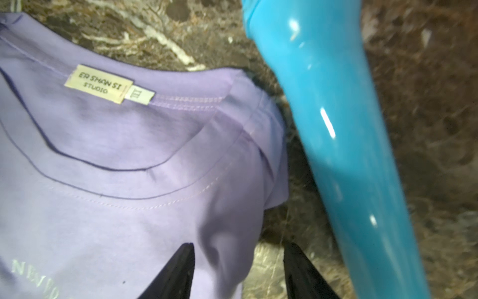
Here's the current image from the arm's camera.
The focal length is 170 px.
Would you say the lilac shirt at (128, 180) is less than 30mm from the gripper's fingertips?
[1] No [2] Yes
1
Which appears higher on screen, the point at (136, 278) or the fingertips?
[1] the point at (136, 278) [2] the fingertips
2
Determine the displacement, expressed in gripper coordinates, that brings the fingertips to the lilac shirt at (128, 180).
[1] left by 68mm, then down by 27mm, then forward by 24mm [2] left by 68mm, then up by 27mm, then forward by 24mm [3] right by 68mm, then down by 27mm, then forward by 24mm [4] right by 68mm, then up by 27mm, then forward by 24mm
2
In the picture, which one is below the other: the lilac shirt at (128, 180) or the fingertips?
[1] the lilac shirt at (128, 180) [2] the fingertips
2
